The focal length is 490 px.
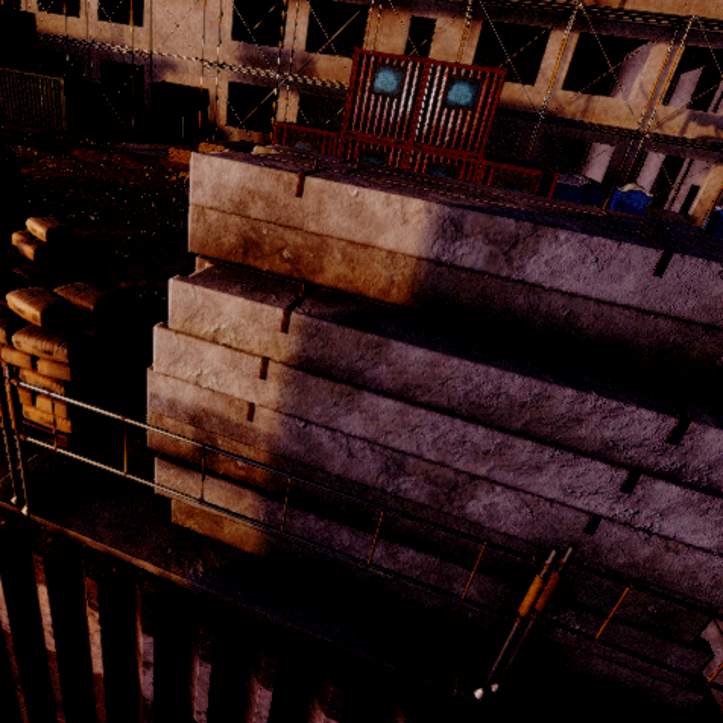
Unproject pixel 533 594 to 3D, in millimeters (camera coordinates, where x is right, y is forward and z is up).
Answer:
(1000, 3022, -1363)

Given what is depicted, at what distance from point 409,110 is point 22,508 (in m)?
16.0

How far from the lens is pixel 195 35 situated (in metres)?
23.7

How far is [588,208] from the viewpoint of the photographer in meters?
4.36

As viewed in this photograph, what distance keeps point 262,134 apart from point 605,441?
2633cm

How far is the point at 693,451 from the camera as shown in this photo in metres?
2.87

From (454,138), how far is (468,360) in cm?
1521

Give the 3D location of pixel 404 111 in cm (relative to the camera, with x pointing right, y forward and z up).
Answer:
(141, 1604, 838)

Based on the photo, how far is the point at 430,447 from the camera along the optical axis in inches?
127

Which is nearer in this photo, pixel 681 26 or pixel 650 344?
pixel 650 344

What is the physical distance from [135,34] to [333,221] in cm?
2920

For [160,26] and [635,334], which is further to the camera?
[160,26]

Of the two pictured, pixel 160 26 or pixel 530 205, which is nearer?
pixel 530 205

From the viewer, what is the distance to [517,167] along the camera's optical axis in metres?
16.0

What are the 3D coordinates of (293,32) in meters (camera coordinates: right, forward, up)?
(-3.28, 22.48, 15.85)

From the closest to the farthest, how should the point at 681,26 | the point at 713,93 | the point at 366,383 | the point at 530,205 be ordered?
the point at 366,383, the point at 530,205, the point at 681,26, the point at 713,93

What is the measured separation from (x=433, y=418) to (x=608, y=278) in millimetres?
1389

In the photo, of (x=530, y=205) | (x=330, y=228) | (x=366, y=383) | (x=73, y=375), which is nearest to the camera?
(x=366, y=383)

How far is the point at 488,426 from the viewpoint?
10.1 ft

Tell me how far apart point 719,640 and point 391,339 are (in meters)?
3.54

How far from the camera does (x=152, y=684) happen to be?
13.1 ft

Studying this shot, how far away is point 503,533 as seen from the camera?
3.40 meters

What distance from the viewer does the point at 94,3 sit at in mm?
24109
